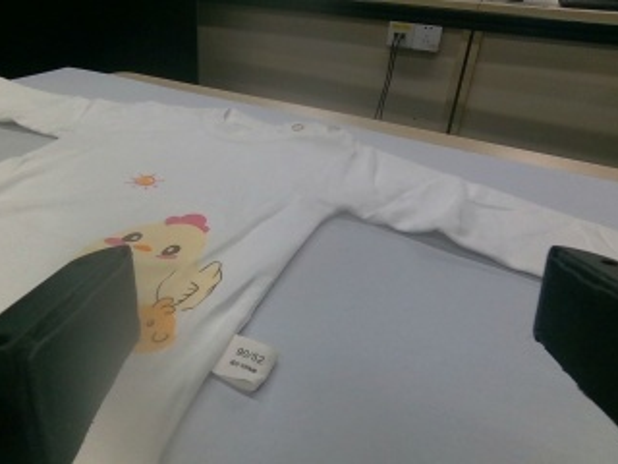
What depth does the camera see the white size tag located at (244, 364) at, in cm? about 18.2 centimetres
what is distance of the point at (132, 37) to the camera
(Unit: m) about 1.136 metres
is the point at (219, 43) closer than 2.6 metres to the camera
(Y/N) Y
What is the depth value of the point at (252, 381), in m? about 0.175 metres
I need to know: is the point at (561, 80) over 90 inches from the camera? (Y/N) N
